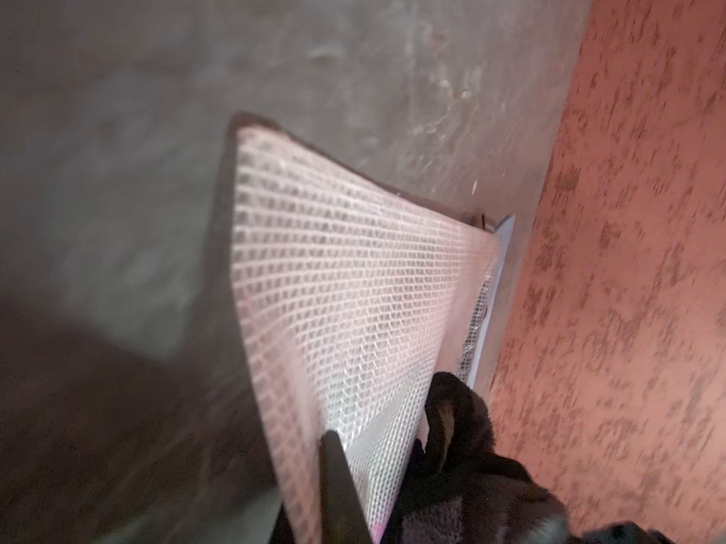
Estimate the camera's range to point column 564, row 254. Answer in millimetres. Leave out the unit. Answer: 636
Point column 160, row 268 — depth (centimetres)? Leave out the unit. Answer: 4.5
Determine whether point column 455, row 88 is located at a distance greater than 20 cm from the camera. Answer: No
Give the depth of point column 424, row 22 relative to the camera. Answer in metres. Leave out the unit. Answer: 0.095
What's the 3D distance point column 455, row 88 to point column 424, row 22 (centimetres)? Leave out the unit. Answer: 3.9
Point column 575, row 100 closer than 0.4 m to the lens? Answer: No
